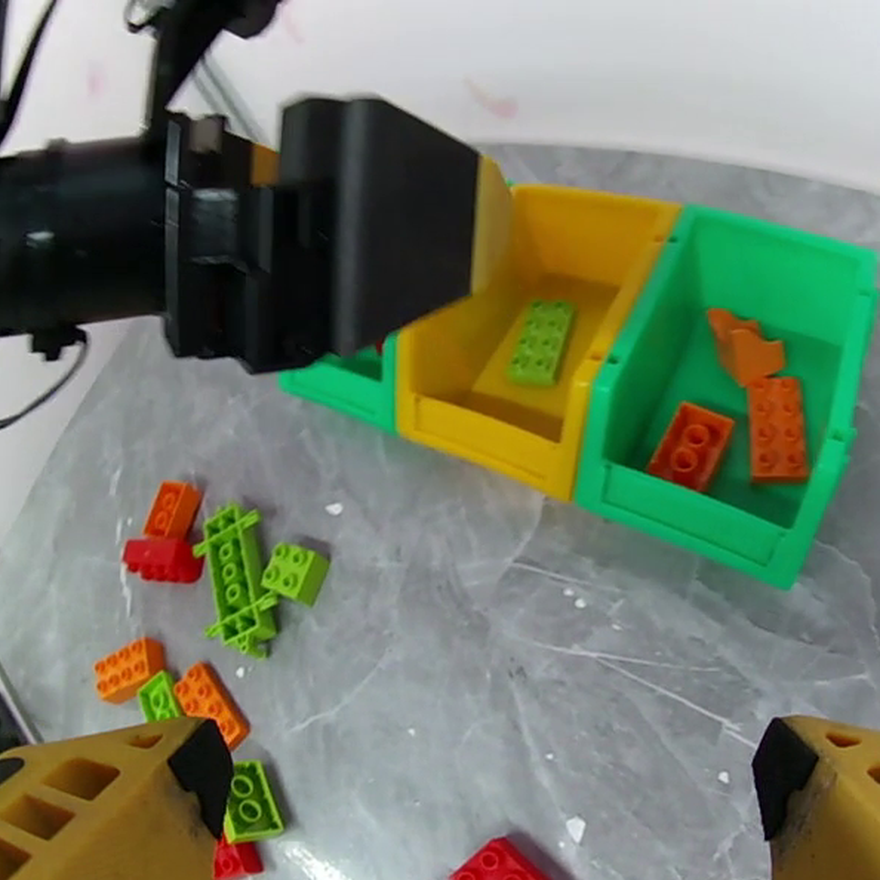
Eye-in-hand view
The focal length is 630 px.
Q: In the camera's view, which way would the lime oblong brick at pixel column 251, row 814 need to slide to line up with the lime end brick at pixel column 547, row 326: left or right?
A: right
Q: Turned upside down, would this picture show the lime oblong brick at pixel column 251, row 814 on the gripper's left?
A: no
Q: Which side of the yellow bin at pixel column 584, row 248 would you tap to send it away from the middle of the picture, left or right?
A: left
